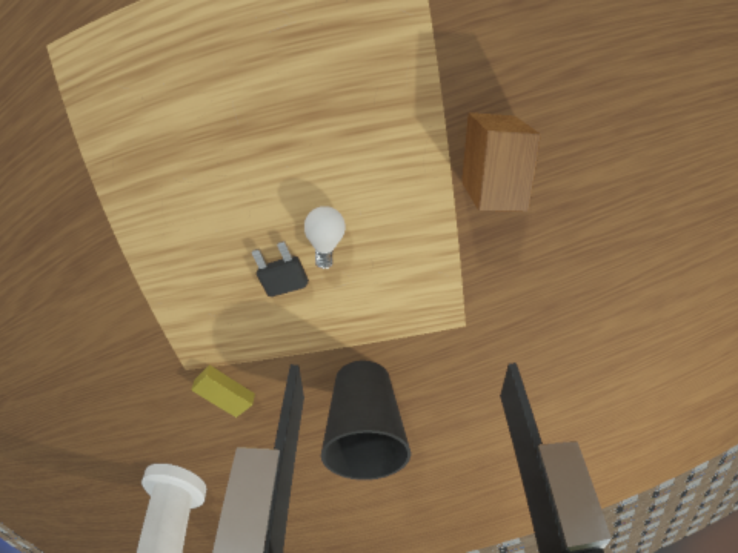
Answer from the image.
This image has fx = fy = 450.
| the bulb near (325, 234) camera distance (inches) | 12.3 |
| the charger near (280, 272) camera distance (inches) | 13.6 |
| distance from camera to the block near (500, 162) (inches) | 10.4 |
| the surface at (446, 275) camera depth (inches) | 14.6 |
